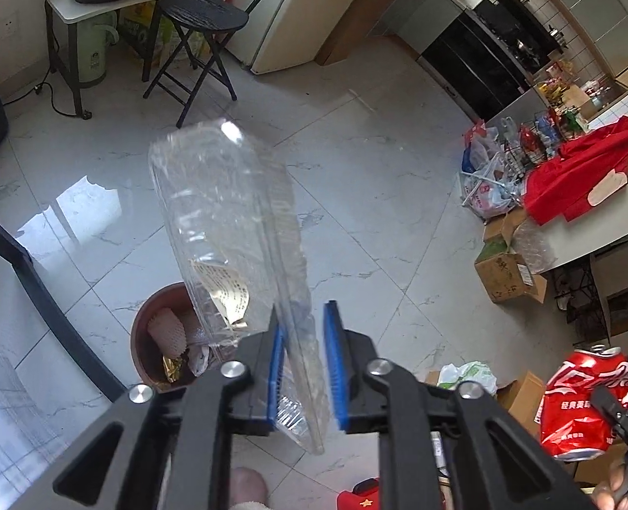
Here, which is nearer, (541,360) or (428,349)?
(428,349)

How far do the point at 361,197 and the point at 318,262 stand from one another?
1.277 ft

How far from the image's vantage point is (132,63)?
0.892 m

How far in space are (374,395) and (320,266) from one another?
955 mm

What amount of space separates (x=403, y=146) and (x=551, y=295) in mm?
2044

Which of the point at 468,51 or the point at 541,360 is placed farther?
the point at 468,51

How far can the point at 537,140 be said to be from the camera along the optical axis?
1690mm

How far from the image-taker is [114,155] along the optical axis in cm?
77.9

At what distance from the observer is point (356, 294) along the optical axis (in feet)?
3.491

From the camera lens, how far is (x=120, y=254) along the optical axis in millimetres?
716

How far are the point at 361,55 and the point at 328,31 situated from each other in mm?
687

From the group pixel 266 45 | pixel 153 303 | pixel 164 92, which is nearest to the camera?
pixel 153 303

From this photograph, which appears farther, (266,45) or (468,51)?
(468,51)

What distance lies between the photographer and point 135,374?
640mm

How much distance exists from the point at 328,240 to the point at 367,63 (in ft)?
4.882

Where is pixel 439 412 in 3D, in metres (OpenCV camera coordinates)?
(0.033, 0.041, 0.064)

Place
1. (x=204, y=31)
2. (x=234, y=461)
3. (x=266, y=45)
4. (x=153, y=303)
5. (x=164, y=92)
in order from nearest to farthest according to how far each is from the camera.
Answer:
1. (x=153, y=303)
2. (x=204, y=31)
3. (x=234, y=461)
4. (x=164, y=92)
5. (x=266, y=45)

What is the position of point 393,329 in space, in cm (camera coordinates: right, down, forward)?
(30.7, 29.0, 109.6)

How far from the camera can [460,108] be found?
7.680 feet

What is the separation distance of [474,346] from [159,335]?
4.616 feet

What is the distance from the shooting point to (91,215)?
697 millimetres

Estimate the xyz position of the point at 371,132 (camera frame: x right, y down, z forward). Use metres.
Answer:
(0.306, -0.639, 1.446)
